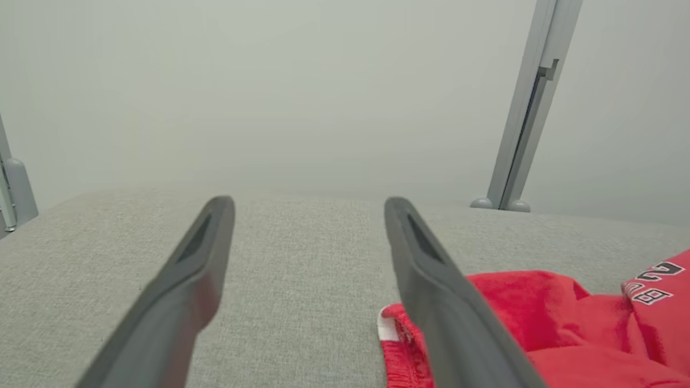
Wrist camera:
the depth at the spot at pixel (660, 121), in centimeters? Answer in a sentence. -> The estimated depth of the spot at pixel (660, 121) from the camera is 69.5 centimeters.
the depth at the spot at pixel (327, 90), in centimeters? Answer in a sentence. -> The estimated depth of the spot at pixel (327, 90) from the camera is 69.1 centimeters.
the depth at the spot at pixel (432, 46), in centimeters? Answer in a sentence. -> The estimated depth of the spot at pixel (432, 46) from the camera is 65.1 centimeters.
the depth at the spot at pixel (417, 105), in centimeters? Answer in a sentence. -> The estimated depth of the spot at pixel (417, 105) from the camera is 69.7 centimeters.
